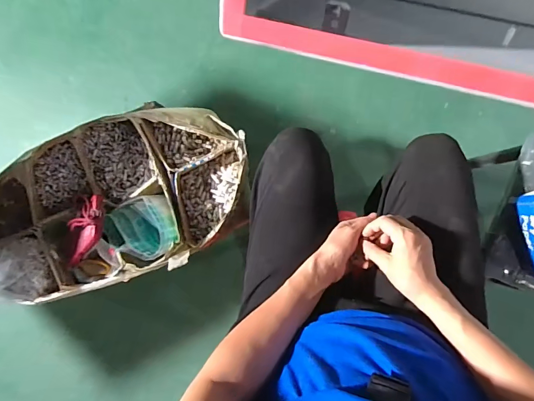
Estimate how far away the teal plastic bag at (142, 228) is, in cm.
60.9
